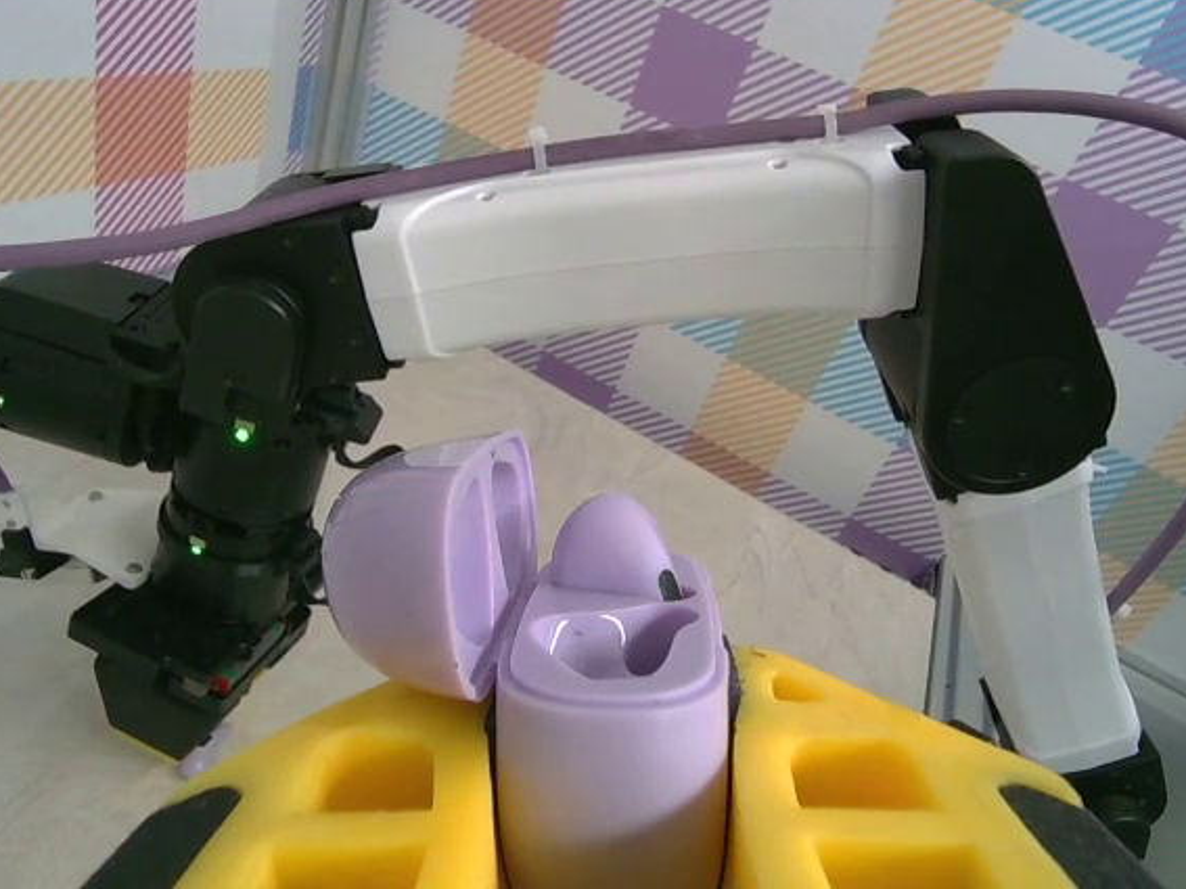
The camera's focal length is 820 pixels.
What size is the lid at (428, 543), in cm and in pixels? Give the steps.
Physical size ≈ 2.2 cm
Endpoints: (424, 448), (436, 692)
Size in pixels = √((436 - 424)² + (692 - 448)²) = 244 px
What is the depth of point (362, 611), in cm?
6.9
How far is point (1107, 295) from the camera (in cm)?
64.1
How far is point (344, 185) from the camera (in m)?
0.270
